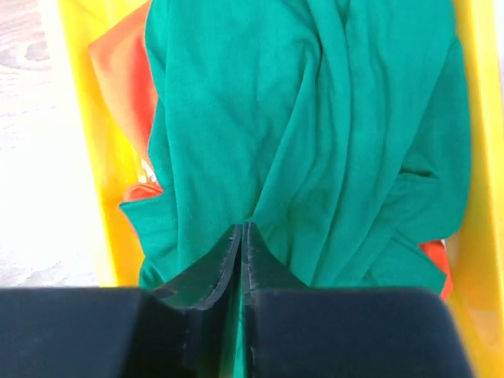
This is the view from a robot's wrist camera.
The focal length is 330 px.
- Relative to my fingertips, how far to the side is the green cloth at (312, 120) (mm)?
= right: 35
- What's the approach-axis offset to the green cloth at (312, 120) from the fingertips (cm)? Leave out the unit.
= 5.4
